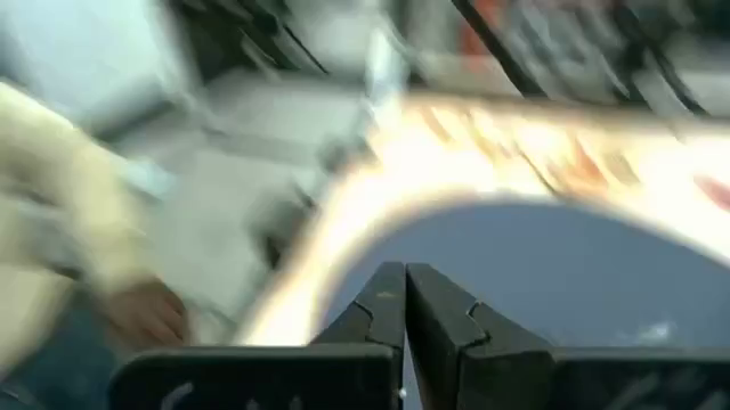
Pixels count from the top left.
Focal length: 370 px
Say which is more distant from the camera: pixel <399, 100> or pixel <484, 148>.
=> pixel <399, 100>
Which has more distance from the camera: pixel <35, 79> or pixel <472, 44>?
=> pixel <35, 79>
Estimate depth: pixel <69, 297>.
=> 19 inches
